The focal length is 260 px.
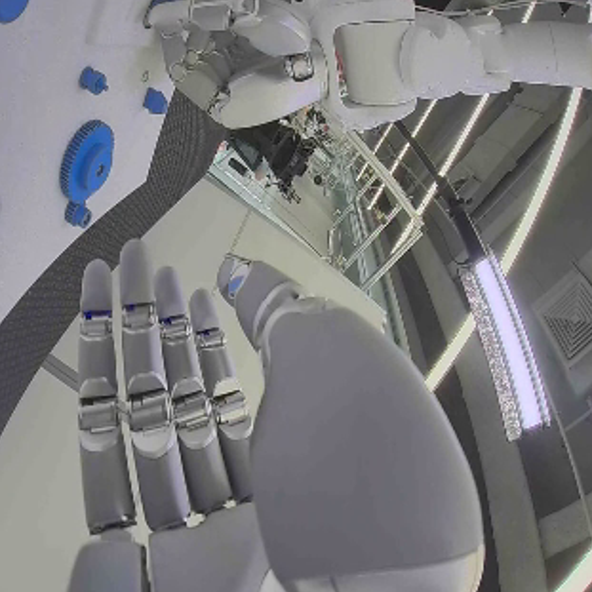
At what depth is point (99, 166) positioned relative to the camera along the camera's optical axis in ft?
0.599

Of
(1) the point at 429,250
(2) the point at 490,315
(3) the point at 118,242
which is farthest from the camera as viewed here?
(1) the point at 429,250

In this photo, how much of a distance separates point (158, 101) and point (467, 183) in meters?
4.527

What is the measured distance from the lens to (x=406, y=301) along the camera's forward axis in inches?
129.43

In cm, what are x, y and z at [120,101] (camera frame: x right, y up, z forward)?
(-16.3, 15.8, 19.3)

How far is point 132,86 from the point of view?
197 millimetres

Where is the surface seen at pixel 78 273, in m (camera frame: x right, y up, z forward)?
(-0.284, 0.036, 0.269)

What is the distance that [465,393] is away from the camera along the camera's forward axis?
2.291m

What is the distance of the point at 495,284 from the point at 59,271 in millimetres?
857

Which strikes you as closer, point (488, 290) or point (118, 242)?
point (118, 242)

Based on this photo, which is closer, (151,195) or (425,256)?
(151,195)

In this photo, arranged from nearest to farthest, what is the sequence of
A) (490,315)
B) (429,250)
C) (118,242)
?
1. (118,242)
2. (490,315)
3. (429,250)

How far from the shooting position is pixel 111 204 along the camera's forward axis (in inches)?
11.14

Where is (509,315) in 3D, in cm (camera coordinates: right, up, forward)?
(53.7, -1.6, 52.7)

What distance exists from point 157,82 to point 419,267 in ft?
11.965

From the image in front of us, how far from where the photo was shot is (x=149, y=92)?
0.746ft

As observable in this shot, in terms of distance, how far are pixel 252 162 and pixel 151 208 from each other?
77.31 inches

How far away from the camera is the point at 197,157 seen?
583 mm

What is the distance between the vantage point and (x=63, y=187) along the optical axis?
16.1 cm

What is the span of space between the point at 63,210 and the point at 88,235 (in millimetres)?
84

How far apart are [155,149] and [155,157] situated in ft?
0.050

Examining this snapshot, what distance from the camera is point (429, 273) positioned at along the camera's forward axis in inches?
123.61

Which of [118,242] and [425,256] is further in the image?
[425,256]
